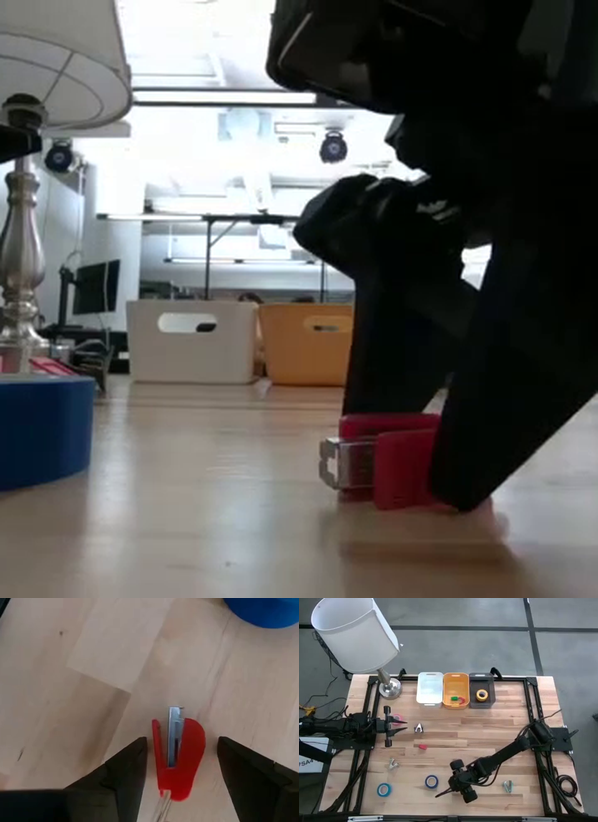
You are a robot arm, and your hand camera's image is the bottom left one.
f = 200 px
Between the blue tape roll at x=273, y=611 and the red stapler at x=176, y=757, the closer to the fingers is the red stapler.
